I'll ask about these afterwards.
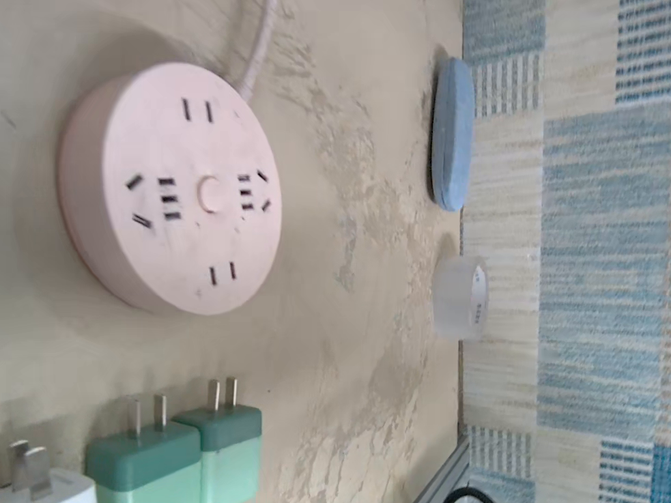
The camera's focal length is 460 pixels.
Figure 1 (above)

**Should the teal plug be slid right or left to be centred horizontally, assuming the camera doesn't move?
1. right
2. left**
1.

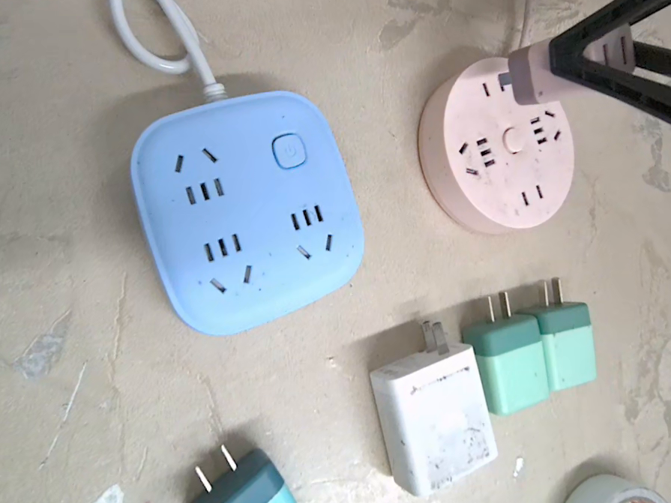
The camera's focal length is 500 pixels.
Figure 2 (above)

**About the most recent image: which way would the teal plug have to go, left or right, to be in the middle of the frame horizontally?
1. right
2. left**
2.

